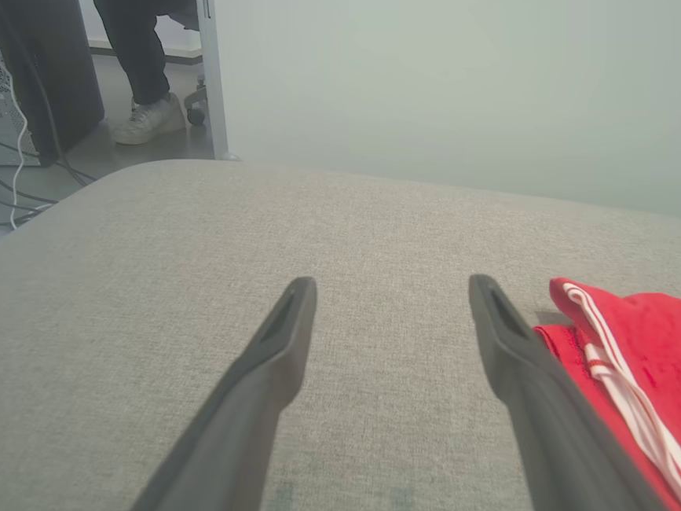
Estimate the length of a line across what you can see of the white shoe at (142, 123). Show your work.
True span ~ 25.7 cm
Endpoints: (111, 135), (180, 109)
Span in the image = sqrt((180 - 111)**2 + (135 - 109)**2) = 74 px
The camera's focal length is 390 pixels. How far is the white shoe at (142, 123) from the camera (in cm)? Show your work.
Distance = focal length * true span / span in the image = 390 * 25.7 / 74 = 135.4 cm
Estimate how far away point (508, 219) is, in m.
0.364
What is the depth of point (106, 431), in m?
0.165
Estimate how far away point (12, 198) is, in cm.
93.3
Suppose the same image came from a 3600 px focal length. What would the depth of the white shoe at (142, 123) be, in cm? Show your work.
Distance = focal length * true span / span in the image = 3600 * 25.7 / 74 = 1250.3 cm
